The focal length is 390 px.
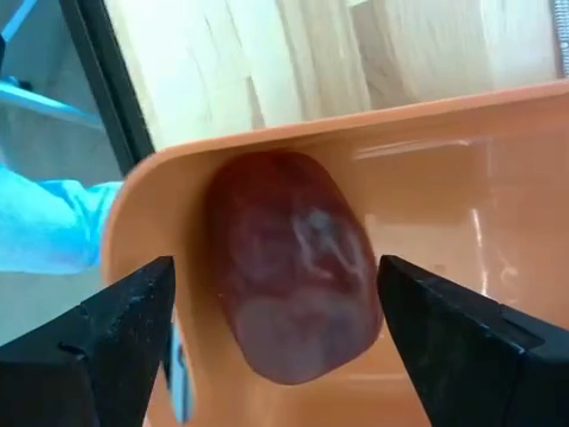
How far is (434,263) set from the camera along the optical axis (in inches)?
6.81

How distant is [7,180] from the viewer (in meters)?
0.597

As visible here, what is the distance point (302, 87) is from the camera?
0.161m

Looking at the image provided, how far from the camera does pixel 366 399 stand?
0.194 metres

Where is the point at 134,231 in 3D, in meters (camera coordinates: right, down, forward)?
(-0.043, 0.005, 0.106)

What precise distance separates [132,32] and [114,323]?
0.144m

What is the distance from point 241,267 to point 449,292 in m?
0.061

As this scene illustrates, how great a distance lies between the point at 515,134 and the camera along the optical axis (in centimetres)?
15.4

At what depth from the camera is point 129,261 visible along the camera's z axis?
10.6cm

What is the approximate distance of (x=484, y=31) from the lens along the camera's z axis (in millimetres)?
149

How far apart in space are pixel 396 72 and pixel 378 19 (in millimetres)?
21

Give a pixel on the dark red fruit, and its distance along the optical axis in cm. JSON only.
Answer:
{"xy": [294, 279], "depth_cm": 12.0}

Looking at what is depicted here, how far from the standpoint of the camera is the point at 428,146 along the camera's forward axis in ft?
0.524

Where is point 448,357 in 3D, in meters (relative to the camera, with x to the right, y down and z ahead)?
(0.032, 0.029, 0.080)

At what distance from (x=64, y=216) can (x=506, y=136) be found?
0.707 m

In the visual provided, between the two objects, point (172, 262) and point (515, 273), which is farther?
point (515, 273)

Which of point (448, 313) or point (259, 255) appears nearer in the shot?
point (448, 313)
